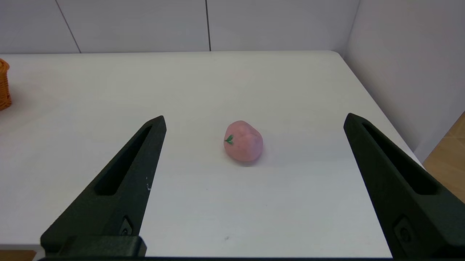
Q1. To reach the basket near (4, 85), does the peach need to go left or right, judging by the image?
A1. left

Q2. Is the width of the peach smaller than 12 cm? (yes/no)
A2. yes

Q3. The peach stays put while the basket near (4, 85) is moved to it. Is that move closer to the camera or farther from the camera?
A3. closer

